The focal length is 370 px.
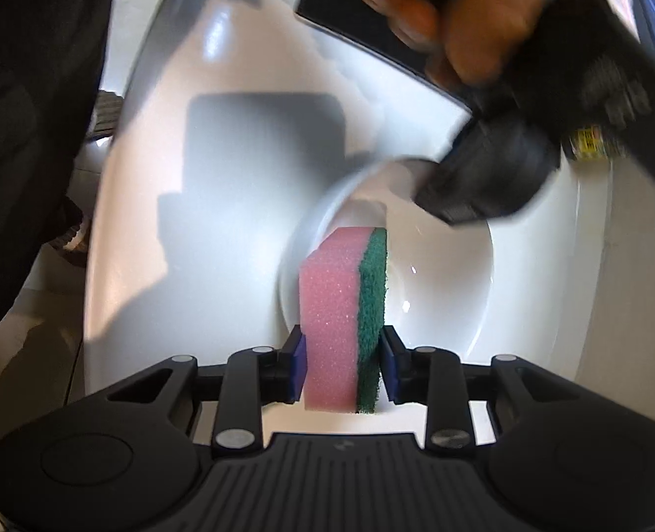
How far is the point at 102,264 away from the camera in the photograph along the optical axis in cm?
14.7

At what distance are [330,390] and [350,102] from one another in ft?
0.523

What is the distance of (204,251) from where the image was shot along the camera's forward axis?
171 mm

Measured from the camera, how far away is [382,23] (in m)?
0.197

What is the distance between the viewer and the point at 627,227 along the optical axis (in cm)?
36.6

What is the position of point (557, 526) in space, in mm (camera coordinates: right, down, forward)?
(30, 36, 33)

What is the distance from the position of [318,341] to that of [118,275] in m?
0.101

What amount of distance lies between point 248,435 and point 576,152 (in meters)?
0.451

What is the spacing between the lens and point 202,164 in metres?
0.164

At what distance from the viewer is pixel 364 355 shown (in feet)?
0.400

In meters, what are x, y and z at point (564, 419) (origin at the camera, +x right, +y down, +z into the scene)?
(0.045, 0.030, 0.055)

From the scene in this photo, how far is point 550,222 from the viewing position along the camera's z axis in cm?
33.4

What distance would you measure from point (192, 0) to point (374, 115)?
0.418ft

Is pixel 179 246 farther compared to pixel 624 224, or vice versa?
pixel 624 224

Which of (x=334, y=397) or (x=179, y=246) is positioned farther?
(x=179, y=246)

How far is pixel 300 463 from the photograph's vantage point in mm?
54

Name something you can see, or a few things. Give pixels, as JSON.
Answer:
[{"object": "round white ceramic bowl", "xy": [448, 281]}]

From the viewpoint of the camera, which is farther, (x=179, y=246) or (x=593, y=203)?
(x=593, y=203)
